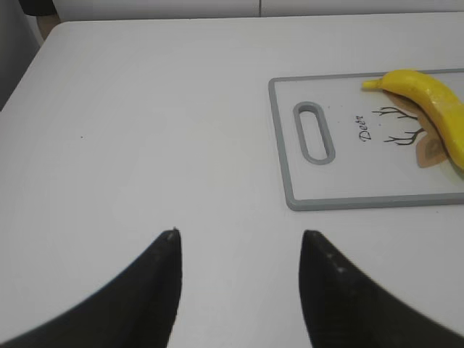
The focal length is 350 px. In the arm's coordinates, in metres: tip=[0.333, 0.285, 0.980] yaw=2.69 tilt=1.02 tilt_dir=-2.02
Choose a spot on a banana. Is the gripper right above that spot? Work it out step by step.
Banana: at (444, 108)
Where the gripper would land: below the image
Error right in the image ≈ 0.249 m
Error up in the image ≈ 0.274 m
Image right, in the arm's axes = (cos(yaw), sin(yaw)) = (cos(2.69), sin(2.69)) = (-0.900, 0.436)
Image up, in the arm's axes = (-sin(yaw), cos(yaw)) = (-0.436, -0.900)
Move = error right × image right + error up × image up = 0.249 × (-0.900, 0.436) + 0.274 × (-0.436, -0.900) = (-0.344, -0.138) m
Goal = tip + move = (0.333, 0.285) + (-0.344, -0.138) = (-0.011, 0.147) m
Distance to move = √((-0.344)² + (-0.138)²) = 0.371 m
Lined up (within 0.02 m)? 0.371 ≥ 0.02, so no
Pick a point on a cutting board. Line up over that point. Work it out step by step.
Cutting board: at (357, 148)
Where the gripper would land: below the image
Error right in the image ≈ 0.146 m
Error up in the image ≈ 0.239 m
Image right, in the arm's axes = (cos(yaw), sin(yaw)) = (cos(2.69), sin(2.69)) = (-0.900, 0.436)
Image up, in the arm's axes = (-sin(yaw), cos(yaw)) = (-0.436, -0.900)
Move = error right × image right + error up × image up = 0.146 × (-0.900, 0.436) + 0.239 × (-0.436, -0.900) = (-0.236, -0.151) m
Goal = tip + move = (0.333, 0.285) + (-0.236, -0.151) = (0.097, 0.134) m
Distance to move = √((-0.236)² + (-0.151)²) = 0.280 m
Already lined up (within 0.02 m)? 0.280 ≥ 0.02, so no
